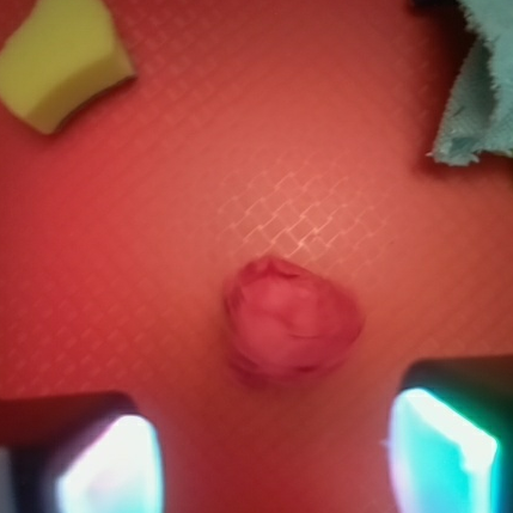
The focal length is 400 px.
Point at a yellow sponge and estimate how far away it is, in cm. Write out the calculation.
Location: (65, 56)
Edges: (27, 17), (85, 99)
Span in pixels = √((85 - 27)² + (99 - 17)²) = 100 px
True span ≈ 3.6 cm
Depth = focal length · true span / span in pixels = 400 · 3.6 / 100 = 14.4 cm
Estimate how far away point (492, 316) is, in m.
0.17
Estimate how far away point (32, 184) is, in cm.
16.6
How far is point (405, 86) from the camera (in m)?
0.17
